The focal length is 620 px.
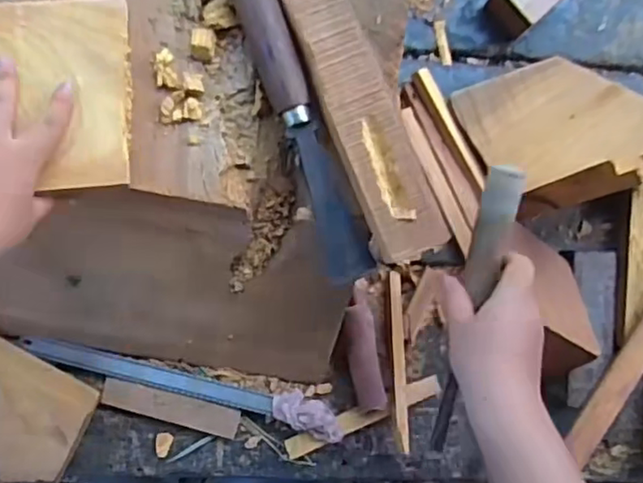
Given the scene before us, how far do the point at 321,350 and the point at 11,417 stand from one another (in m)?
0.29

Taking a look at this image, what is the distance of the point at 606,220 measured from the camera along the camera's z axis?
687 mm

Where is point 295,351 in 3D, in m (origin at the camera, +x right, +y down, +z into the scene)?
(-0.025, 0.107, 0.598)

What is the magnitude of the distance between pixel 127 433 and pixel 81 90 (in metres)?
0.33

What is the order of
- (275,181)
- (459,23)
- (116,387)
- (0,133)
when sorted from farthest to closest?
(459,23) → (116,387) → (275,181) → (0,133)

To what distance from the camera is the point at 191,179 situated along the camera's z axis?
1.564 ft

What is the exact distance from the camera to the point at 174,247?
0.52 metres

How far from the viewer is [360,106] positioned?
476 millimetres

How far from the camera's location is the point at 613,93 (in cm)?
65.0

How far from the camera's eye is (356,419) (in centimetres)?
61.8

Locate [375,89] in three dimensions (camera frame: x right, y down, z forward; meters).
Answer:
(0.040, -0.114, 0.477)

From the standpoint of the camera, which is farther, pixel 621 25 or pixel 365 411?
pixel 621 25

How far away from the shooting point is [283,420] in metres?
0.60

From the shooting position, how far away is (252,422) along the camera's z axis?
612 millimetres

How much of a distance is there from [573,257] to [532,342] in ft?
0.65

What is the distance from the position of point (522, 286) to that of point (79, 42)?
14.72 inches

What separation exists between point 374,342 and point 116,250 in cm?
26.1

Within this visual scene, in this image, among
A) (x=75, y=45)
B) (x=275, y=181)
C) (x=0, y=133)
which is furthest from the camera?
(x=275, y=181)

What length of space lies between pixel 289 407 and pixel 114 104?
1.052 feet

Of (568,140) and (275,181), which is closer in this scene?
(275,181)

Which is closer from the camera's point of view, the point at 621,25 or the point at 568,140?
the point at 568,140

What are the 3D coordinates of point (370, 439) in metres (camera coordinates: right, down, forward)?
(0.050, 0.202, 0.627)

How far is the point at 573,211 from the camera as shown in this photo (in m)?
0.69
